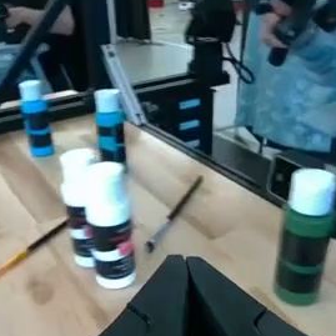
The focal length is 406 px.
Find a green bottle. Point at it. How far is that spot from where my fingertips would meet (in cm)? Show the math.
Where the fingertips would meet: at (186, 282), depth ≈ 11.0 cm
Green bottle: at (305, 235), depth ≈ 26.6 cm
Ahead = object depth − fingertip depth = 26.6 − 11.0 = 15.6 cm
Right of the fingertips ≈ 9.3 cm
Down from the fingertips ≈ -0.4 cm
Straight-line distance = √(ahead² + right² + down²) = √(15.6² + 9.3² + (-0.4)²) = 18.2 cm
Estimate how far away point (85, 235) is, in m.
0.334
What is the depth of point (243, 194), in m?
0.447
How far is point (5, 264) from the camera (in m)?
0.365
